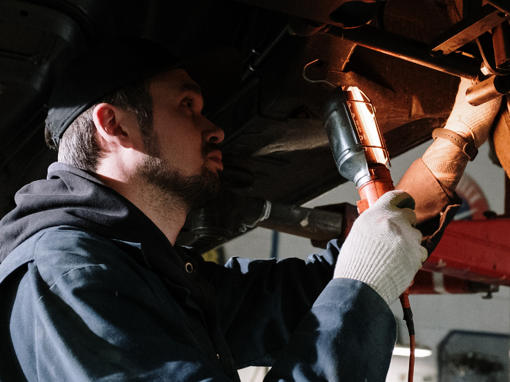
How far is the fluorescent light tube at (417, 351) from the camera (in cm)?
642.6
